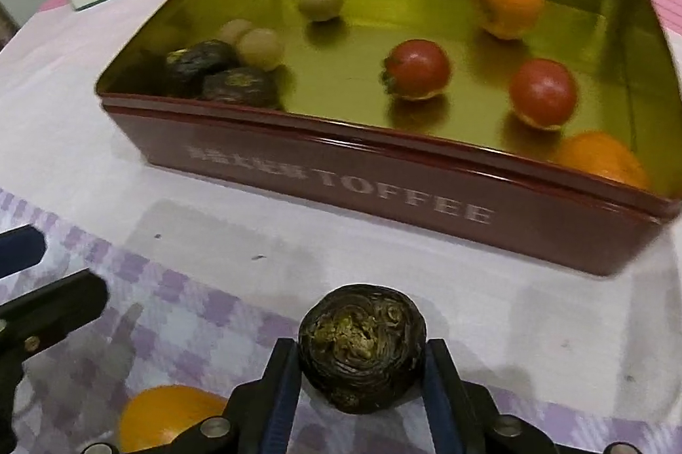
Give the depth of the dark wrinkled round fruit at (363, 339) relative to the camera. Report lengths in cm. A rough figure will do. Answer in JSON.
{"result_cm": 11}
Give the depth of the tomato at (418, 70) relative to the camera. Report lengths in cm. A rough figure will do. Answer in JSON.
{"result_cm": 15}
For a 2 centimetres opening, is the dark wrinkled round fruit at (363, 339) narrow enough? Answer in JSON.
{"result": false}
